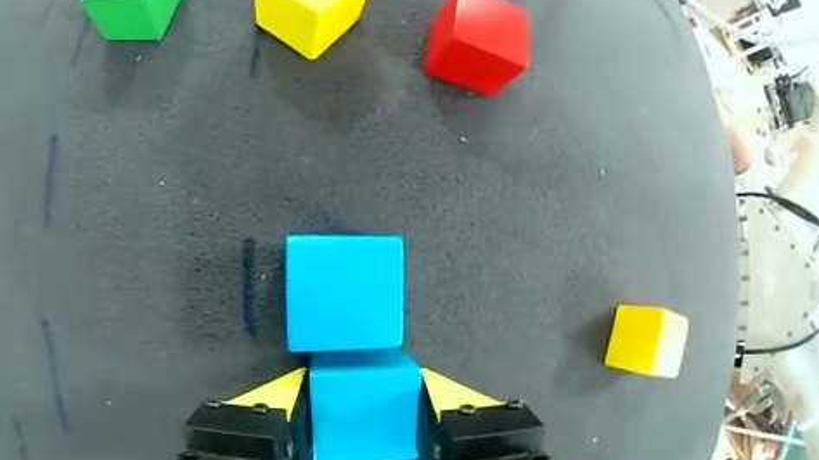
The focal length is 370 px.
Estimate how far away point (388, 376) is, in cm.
9.6
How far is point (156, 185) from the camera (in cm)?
11.1
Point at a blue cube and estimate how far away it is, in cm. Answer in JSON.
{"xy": [343, 281], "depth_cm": 9.1}
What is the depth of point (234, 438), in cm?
6.3
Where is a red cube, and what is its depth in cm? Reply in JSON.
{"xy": [478, 45], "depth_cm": 10.7}
